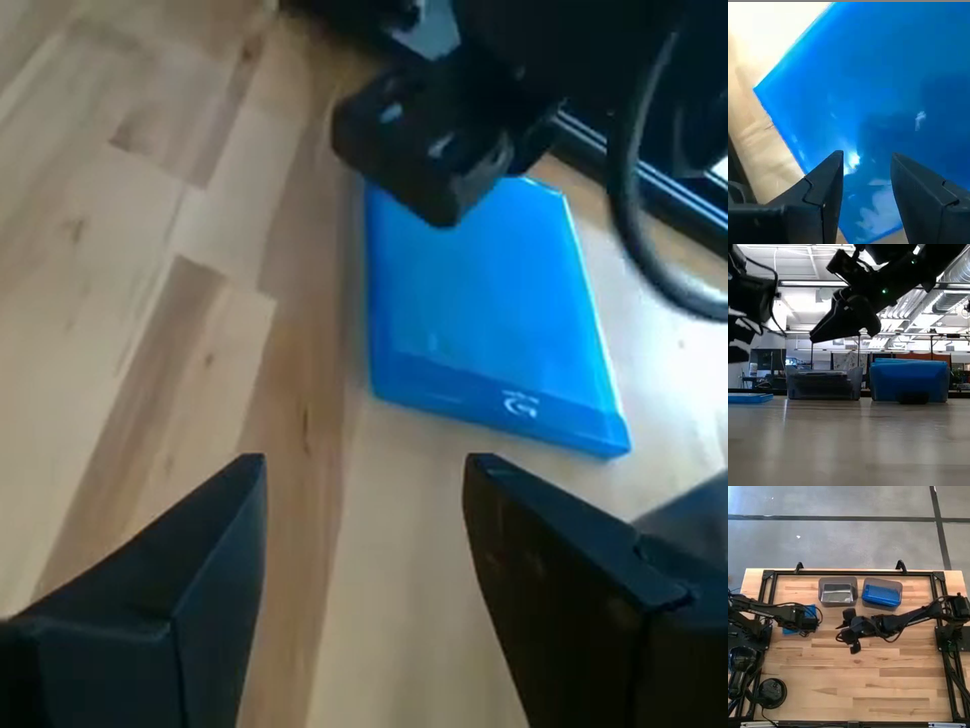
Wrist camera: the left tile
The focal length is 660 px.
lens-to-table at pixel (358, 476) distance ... 0.25 m
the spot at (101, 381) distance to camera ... 0.21 m
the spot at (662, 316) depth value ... 0.42 m
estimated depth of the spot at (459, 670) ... 0.23 m
